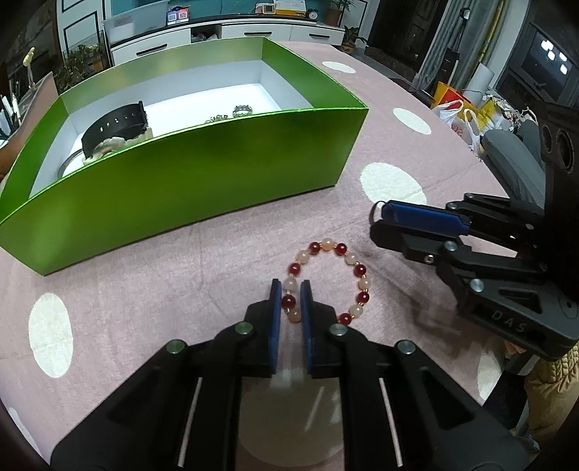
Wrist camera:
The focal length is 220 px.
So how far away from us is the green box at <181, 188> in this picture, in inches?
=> It's about 4.3 inches away.
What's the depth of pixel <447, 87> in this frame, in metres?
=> Close to 0.931 metres.
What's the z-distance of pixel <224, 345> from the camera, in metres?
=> Close to 0.069 metres.
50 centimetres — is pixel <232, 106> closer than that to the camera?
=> yes
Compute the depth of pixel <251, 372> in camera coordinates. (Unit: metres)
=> Estimated at 0.067 metres.
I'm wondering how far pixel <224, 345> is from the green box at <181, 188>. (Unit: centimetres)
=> About 8.3 centimetres, straight-line.
